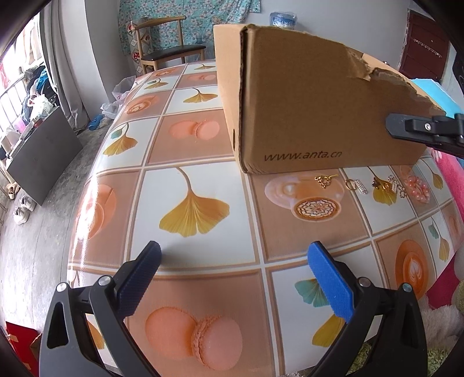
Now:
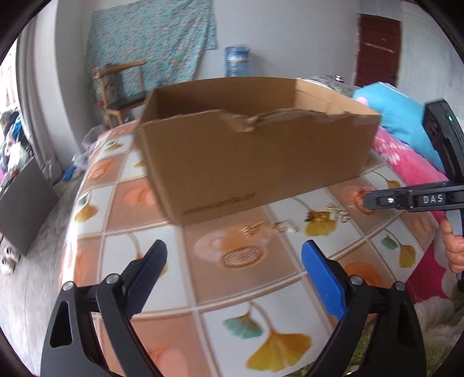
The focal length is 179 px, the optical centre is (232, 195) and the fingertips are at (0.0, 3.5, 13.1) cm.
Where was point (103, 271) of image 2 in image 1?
[138, 212]
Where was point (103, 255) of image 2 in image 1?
[141, 192]
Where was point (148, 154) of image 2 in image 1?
[248, 64]
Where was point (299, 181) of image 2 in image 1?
[376, 152]
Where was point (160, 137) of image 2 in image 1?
[271, 49]
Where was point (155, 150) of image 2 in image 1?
[260, 62]
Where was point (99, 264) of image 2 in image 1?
[134, 203]
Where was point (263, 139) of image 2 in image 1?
[371, 96]
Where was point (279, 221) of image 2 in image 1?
[351, 179]
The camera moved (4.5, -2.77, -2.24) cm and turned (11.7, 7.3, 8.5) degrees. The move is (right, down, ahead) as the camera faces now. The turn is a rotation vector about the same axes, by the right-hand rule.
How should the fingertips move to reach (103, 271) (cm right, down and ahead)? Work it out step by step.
In image 1: (138, 212)
Lens distortion: too large to triangulate
Depth ≈ 13.7 cm
Right of the camera ≈ -13.3 cm
Down from the camera ≈ 7.8 cm
Offset = (right, down, depth) − fingertips = (-13.3, 7.8, 13.7) − (0.0, 3.5, 13.1) = (-13.3, 4.3, 0.6) cm
Would closing now pinch that exact spot? no
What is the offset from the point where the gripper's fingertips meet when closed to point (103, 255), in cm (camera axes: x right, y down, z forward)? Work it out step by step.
In image 1: (141, 192)
Lens distortion: too large to triangulate
Depth ≈ 15.0 cm
Right of the camera ≈ -14.0 cm
Down from the camera ≈ 6.5 cm
Offset = (right, down, depth) − fingertips = (-14.0, 6.5, 15.0) − (0.0, 3.5, 13.1) = (-14.0, 3.0, 1.9) cm
Would closing now pinch that exact spot? no
